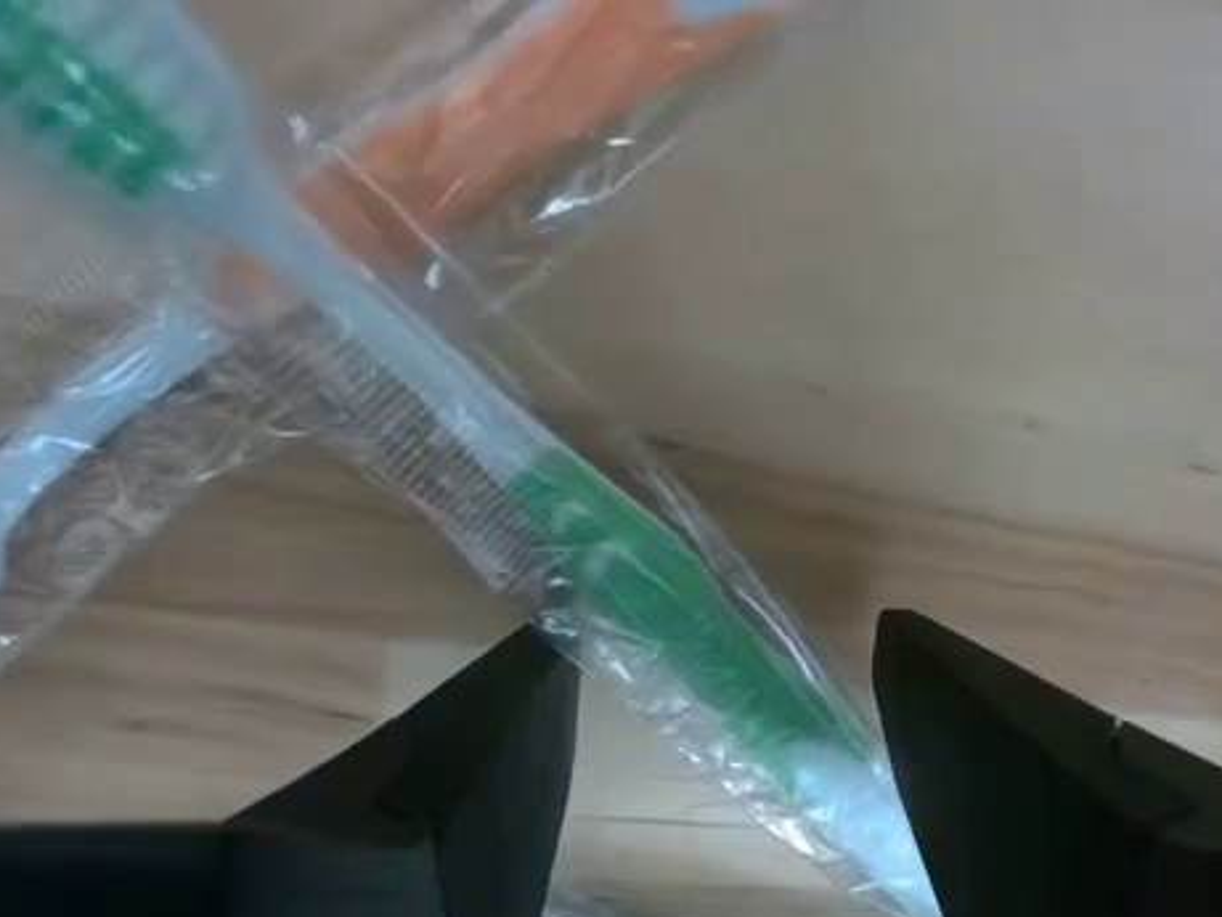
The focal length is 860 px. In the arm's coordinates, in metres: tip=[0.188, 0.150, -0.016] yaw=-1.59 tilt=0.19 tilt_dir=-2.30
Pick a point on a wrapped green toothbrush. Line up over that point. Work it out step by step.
Wrapped green toothbrush: at (658, 600)
Spot straight below the gripper: (742, 635)
Gap right in the image ~ -0.011 m
Gap up in the image ~ 0.009 m
Image right, in the arm's axes = (cos(yaw), sin(yaw)) = (cos(-1.59), sin(-1.59)) = (-0.019, -1.000)
Image up, in the arm's axes = (-sin(yaw), cos(yaw)) = (1.000, -0.019)
Move = gap right * image right + gap up * image up = -0.011 * (-0.019, -1.000) + 0.009 * (1.000, -0.019) = (0.009, 0.011) m
Goal = tip + move = (0.188, 0.150) + (0.009, 0.011) = (0.197, 0.161) m
Distance to move = sqrt(0.009**2 + 0.011**2) = 0.014 m
Lined up already (within 0.02 m)? 0.014 < 0.02, so yes
